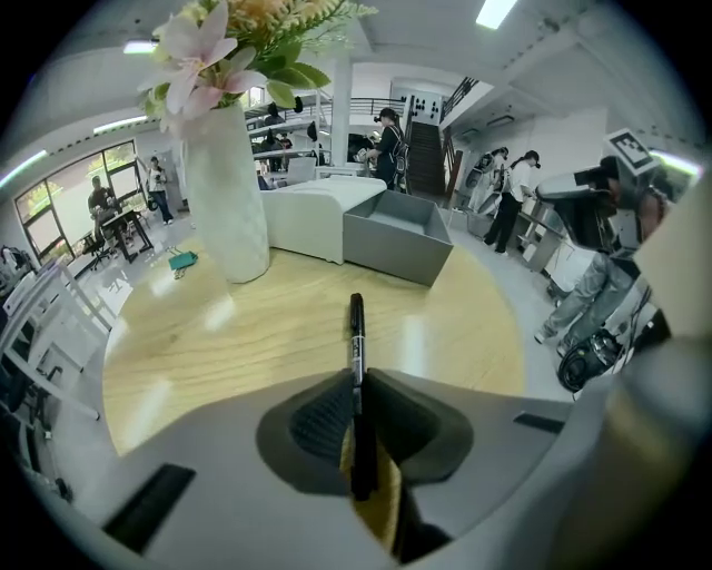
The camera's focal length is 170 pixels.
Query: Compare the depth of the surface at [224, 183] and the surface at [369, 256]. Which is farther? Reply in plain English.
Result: The surface at [369, 256] is farther.
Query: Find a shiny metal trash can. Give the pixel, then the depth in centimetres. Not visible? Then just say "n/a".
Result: n/a
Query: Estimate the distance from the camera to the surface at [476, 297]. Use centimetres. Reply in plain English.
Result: Its depth is about 18 centimeters.
